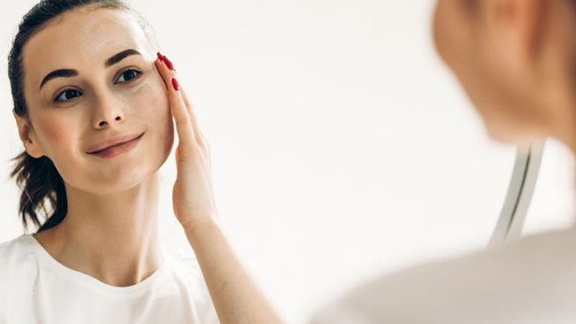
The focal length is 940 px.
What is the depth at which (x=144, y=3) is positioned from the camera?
3.25 feet

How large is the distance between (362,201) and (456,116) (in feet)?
0.56

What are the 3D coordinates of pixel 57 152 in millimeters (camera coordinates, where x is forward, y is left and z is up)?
(945, 231, 9)

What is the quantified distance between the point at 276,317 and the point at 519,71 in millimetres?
670

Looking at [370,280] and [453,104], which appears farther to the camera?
[453,104]

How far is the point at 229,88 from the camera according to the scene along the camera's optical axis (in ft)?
3.41

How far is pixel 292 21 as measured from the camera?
109 cm

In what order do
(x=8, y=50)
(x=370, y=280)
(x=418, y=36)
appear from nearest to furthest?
(x=370, y=280)
(x=8, y=50)
(x=418, y=36)

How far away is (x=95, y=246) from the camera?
96 cm

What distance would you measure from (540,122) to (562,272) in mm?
92

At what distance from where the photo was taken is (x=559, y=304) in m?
0.35

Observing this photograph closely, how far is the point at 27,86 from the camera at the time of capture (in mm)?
928

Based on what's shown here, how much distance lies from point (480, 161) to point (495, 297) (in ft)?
2.82

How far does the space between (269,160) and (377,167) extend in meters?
0.15

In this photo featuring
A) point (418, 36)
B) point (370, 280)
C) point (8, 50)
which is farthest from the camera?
point (418, 36)

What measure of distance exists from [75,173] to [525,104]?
0.62m

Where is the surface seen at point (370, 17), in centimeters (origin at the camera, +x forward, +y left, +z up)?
(115, -10, 18)

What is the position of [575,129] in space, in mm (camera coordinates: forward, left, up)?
(404, -123, 14)

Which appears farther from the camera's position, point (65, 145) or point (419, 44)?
point (419, 44)

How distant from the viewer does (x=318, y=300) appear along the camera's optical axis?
1.08 m

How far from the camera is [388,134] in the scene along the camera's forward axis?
115cm

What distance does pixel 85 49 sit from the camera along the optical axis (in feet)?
3.11
